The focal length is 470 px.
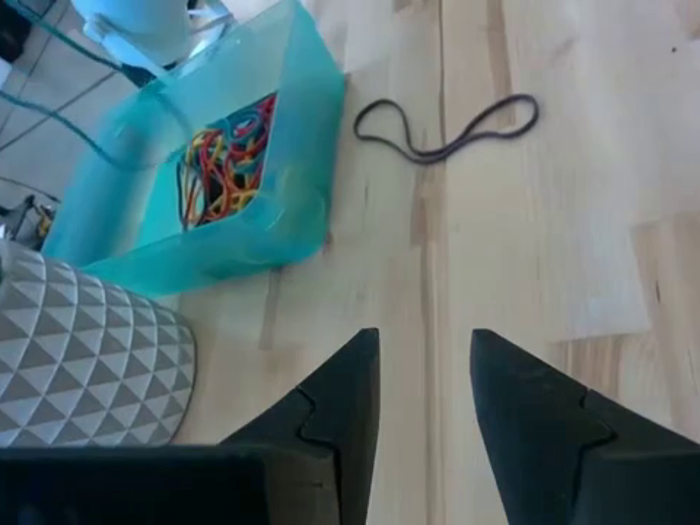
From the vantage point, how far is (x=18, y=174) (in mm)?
3578

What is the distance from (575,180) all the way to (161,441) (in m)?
0.288

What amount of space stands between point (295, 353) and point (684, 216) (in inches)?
8.28

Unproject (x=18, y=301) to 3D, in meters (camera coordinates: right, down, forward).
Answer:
(-0.167, 0.020, 0.249)

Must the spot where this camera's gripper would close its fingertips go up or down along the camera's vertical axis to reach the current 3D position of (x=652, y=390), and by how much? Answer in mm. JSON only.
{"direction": "down", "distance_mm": 28}

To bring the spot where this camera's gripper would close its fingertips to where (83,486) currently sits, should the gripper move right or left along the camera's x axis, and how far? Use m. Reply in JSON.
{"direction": "left", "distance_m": 0.038}

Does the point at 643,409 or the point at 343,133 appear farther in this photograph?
the point at 343,133

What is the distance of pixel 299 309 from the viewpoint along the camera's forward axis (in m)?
0.297

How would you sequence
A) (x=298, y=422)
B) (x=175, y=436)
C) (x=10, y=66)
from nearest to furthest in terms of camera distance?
(x=298, y=422) → (x=175, y=436) → (x=10, y=66)

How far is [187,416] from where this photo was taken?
0.316m

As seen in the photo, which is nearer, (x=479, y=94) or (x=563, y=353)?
(x=563, y=353)

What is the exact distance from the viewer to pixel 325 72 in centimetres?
34.7

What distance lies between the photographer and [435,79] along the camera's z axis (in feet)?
1.030

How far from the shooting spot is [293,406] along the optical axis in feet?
0.225

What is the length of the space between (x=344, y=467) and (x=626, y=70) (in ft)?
0.839

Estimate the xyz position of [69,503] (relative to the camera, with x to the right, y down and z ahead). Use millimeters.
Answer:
(-21, 18, 37)

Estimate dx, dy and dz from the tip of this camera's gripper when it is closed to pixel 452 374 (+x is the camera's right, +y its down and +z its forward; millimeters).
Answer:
(31, 33, 111)

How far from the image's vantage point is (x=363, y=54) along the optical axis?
0.374 metres

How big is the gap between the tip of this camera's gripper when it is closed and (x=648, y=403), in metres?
0.116

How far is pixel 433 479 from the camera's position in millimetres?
204

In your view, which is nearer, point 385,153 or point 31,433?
point 31,433

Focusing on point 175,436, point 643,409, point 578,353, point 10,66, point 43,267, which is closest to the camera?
point 643,409

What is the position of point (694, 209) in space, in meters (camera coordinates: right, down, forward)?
(0.144, -0.022, 0.186)

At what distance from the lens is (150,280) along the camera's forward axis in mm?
354

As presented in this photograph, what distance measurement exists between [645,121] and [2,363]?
1.081ft

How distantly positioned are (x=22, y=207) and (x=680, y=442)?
3562mm

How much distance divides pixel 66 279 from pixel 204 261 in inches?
3.02
